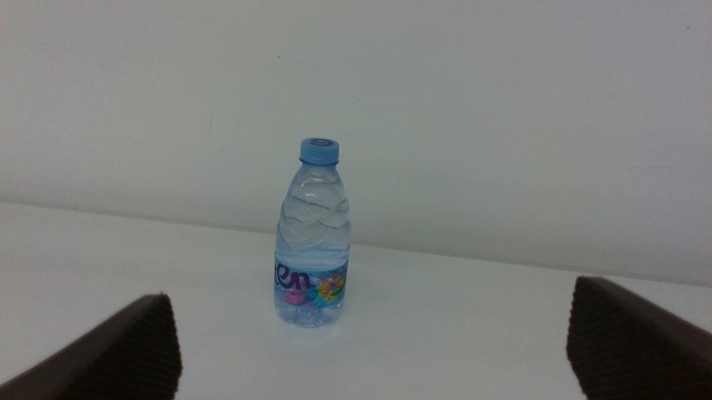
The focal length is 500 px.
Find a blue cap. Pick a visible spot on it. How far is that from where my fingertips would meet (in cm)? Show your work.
Where the fingertips would meet: at (378, 338), depth: about 11.9 cm
Blue cap: at (319, 152), depth: about 39.5 cm
Forward = object depth - fingertip depth = 39.5 - 11.9 = 27.6 cm
Right of the fingertips: about -2.9 cm
Down from the fingertips: about -7.1 cm
Distance = sqrt(forward^2 + right^2 + down^2) = sqrt(27.6^2 + (-2.9)^2 + (-7.1)^2) = 28.6 cm
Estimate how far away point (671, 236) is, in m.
0.641
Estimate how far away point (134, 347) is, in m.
0.101
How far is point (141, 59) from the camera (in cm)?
60.0
